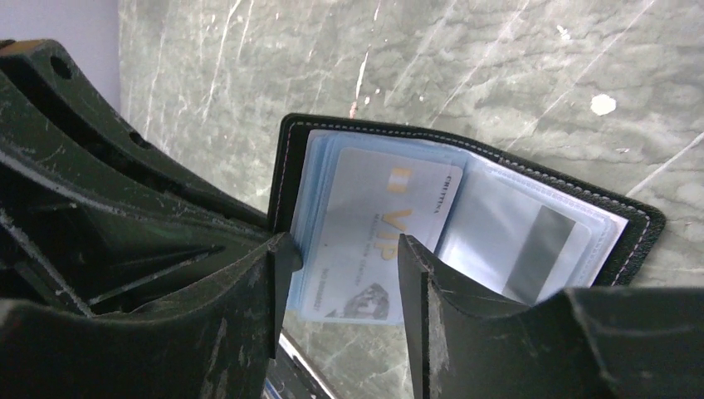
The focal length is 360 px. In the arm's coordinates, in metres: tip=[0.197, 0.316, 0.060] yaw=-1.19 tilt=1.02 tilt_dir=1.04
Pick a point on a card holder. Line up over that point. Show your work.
Card holder: pixel (524, 201)
Where the gripper would land: (363, 238)
Error right in the picture: about 0.055 m
Error up in the picture: about 0.019 m
Picture right, in the arm's axes = (cos(yaw), sin(yaw)) = (cos(-1.19), sin(-1.19)) = (0.372, -0.928)
Picture up, in the arm's axes = (-sin(yaw), cos(yaw)) = (0.928, 0.372)
Move = error right * picture right + error up * picture up = 0.055 * (0.372, -0.928) + 0.019 * (0.928, 0.372) = (0.038, -0.044) m
Goal = tip + move = (0.197, 0.316) + (0.038, -0.044) = (0.235, 0.272) m
Distance to move = sqrt(0.038^2 + (-0.044)^2) = 0.058 m
Lined up already (within 0.02 m)? 0.058 >= 0.02, so no
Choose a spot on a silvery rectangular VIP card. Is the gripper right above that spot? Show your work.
Silvery rectangular VIP card: pixel (392, 191)
Where the gripper would land: (363, 238)
Error right in the picture: about 0.009 m
Error up in the picture: about 0.021 m
Picture right, in the arm's axes = (cos(yaw), sin(yaw)) = (cos(-1.19), sin(-1.19)) = (0.372, -0.928)
Picture up, in the arm's axes = (-sin(yaw), cos(yaw)) = (0.928, 0.372)
Move = error right * picture right + error up * picture up = 0.009 * (0.372, -0.928) + 0.021 * (0.928, 0.372) = (0.023, -0.001) m
Goal = tip + move = (0.197, 0.316) + (0.023, -0.001) = (0.220, 0.315) m
Distance to move = sqrt(0.023^2 + (-0.001)^2) = 0.023 m
Lined up (within 0.02 m)? 0.023 >= 0.02, so no
